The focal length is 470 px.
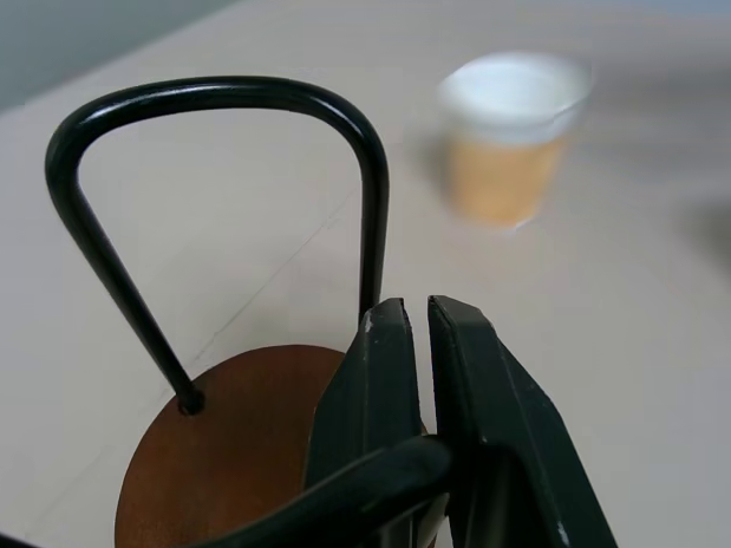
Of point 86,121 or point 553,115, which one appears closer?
point 86,121

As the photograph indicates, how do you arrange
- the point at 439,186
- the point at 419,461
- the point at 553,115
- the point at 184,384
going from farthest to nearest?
1. the point at 439,186
2. the point at 553,115
3. the point at 184,384
4. the point at 419,461

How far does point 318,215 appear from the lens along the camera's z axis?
0.321 metres

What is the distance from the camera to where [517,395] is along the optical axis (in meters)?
0.065

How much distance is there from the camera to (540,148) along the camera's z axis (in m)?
0.255

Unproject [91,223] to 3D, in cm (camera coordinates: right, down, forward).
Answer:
(-5.3, -1.0, 9.0)

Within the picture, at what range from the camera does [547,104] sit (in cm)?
25.4

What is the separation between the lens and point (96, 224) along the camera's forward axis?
0.091 metres

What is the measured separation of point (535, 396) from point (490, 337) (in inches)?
0.47

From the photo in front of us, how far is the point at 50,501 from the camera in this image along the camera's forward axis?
204 millimetres

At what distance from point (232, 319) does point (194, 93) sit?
0.668ft

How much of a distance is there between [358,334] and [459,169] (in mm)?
229

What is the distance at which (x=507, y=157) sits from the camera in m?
0.262

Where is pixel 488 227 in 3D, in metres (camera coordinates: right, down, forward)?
(0.079, -0.030, 0.302)

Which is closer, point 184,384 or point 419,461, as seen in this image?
point 419,461

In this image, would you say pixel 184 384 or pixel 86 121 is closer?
pixel 86 121

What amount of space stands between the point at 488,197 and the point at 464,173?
2.1 cm

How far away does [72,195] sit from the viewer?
0.276 ft

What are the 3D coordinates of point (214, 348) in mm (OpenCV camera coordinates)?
(-82, 41, 253)

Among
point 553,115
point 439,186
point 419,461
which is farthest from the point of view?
point 439,186

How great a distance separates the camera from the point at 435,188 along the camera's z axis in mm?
329

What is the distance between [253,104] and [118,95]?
22mm
